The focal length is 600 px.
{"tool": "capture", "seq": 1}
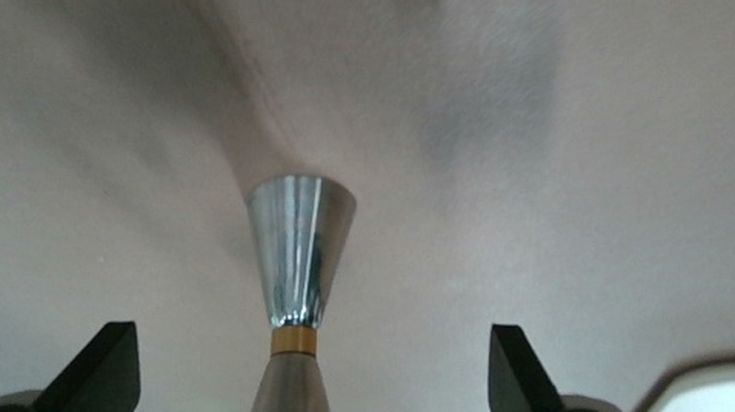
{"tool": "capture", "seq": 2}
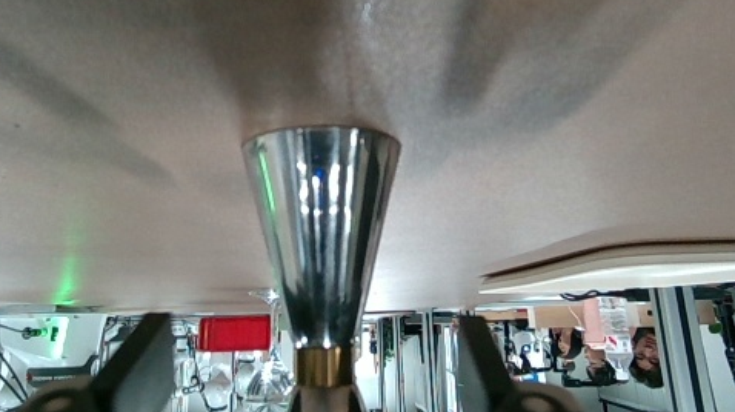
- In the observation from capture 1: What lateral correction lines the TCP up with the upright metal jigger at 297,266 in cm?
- Something like 0.7 cm to the left.
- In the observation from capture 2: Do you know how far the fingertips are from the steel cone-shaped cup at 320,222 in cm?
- Close to 5.2 cm.
